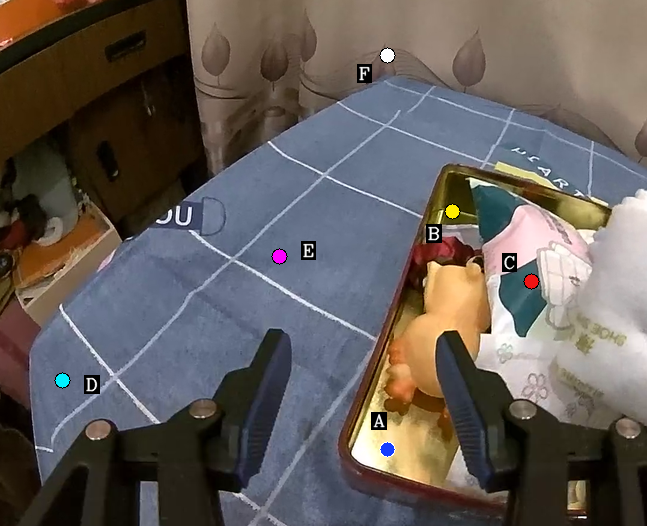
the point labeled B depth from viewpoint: 296 mm
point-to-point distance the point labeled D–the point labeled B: 330 mm
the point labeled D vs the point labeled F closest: the point labeled D
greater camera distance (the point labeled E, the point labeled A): the point labeled E
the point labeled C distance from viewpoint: 147 mm
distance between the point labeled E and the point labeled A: 158 mm
